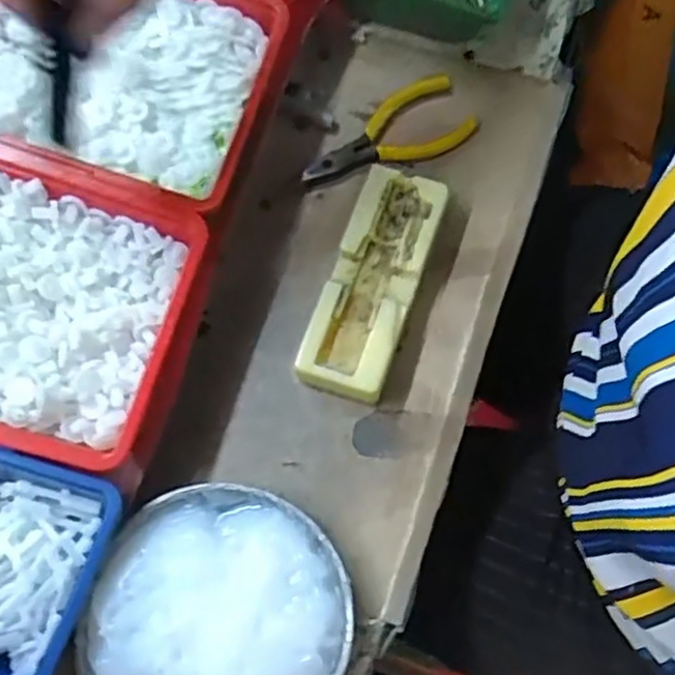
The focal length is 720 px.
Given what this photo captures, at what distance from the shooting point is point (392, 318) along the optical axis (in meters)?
0.41

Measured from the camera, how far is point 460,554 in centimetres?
42.1

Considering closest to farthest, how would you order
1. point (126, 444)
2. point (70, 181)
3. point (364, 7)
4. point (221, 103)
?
point (126, 444) → point (70, 181) → point (221, 103) → point (364, 7)

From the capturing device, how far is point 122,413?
369 mm

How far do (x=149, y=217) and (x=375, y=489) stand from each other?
0.19m

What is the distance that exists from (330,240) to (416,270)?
69mm

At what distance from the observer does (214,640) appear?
1.129ft

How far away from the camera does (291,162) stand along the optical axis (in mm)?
469

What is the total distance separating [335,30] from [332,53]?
0.043ft

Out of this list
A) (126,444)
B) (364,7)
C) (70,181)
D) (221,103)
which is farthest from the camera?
(364,7)

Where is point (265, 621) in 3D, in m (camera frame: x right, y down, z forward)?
(-0.036, 0.142, 0.347)

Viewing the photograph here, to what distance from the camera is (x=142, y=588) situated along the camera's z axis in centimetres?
35.5

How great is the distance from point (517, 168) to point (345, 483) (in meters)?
0.23

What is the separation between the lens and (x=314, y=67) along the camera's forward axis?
48.9 centimetres

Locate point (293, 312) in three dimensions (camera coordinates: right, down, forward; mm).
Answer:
(-26, -14, 440)

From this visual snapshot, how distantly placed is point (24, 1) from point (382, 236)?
203mm

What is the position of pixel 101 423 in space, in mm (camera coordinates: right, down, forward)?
(-116, 44, 363)

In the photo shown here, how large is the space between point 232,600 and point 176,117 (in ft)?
0.90

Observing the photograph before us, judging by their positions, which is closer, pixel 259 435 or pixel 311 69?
pixel 259 435

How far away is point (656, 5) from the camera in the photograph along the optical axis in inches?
36.56

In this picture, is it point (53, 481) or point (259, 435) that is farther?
point (259, 435)

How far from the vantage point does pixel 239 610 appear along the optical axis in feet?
1.15

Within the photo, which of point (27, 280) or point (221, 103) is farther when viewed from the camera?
point (221, 103)
